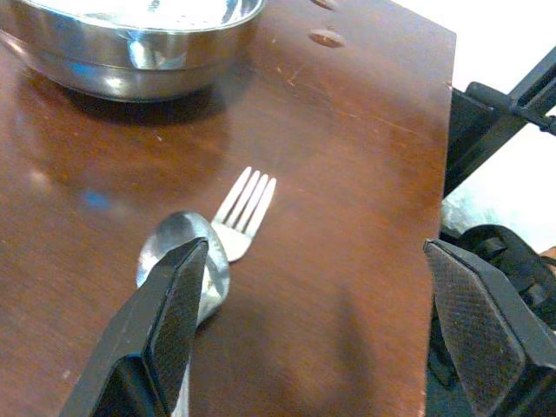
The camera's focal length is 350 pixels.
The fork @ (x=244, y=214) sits 19.0 centimeters from the camera.
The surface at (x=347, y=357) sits 15.7 centimeters from the camera.
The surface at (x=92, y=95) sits 18.7 centimeters from the camera.
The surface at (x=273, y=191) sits 20.6 centimeters from the camera.
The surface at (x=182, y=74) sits 18.2 centimeters from the camera.
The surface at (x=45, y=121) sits 19.4 centimeters from the camera.
